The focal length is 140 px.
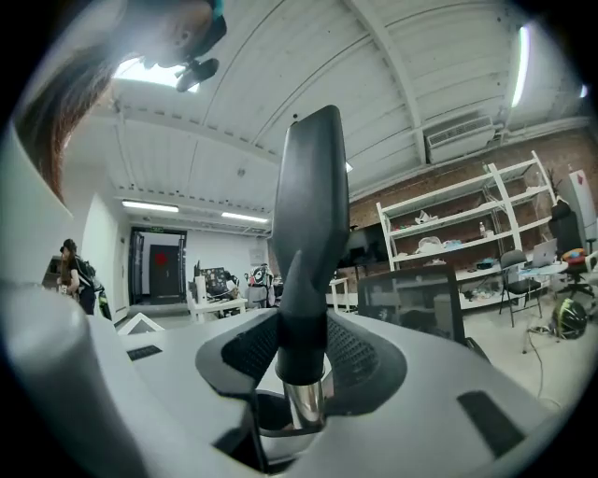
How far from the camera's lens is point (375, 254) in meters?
2.536

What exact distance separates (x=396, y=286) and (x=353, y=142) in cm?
244.6

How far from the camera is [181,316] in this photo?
2.983m

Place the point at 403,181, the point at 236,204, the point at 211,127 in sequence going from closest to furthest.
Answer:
1. the point at 211,127
2. the point at 403,181
3. the point at 236,204

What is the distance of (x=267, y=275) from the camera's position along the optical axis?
94.22 inches

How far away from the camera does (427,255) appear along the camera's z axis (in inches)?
67.72

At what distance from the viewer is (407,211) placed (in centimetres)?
239.3

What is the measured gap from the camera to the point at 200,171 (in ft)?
7.191

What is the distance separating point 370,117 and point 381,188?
1688 mm

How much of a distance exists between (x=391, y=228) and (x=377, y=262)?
32.07 inches

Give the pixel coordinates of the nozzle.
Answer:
(307, 233)

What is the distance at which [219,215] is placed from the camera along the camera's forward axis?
4142mm

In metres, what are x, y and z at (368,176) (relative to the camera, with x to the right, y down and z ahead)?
(1.591, -1.577, 3.039)

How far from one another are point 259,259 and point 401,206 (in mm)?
5318

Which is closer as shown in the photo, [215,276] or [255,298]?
[215,276]

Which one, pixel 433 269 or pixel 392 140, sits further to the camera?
pixel 392 140

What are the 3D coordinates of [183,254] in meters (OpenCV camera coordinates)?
(-4.198, 0.424, 4.138)

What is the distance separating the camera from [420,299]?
51.1cm
